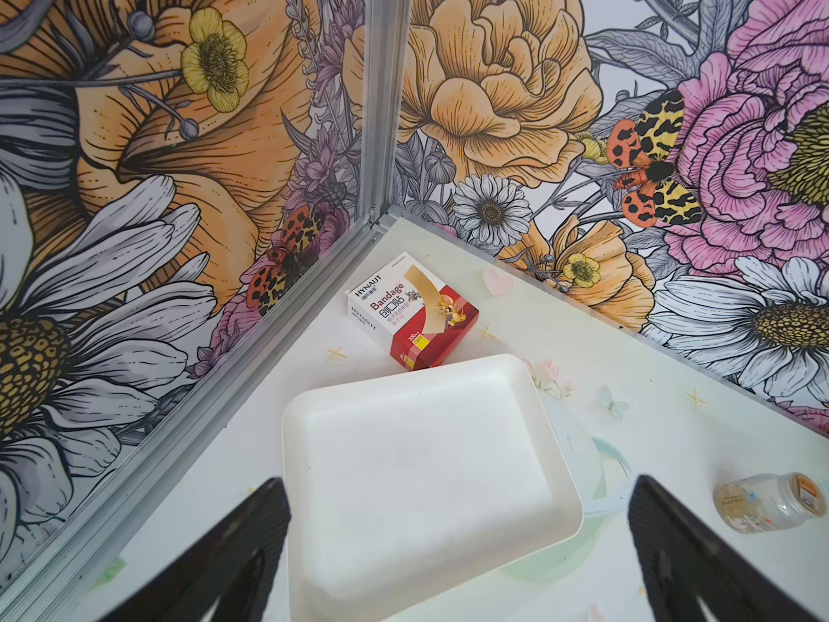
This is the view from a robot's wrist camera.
For the fingertips to be even with the red-and-white bandage box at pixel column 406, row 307, the arm must advance 31.5 cm.
The camera sees the white tray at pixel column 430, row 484 at a depth of 36.0 cm.
Compared with the fingertips, the white tray sits off to the side by 3.4 cm to the left.
Compared with the fingertips, the red-and-white bandage box sits off to the side by 6.9 cm to the left.
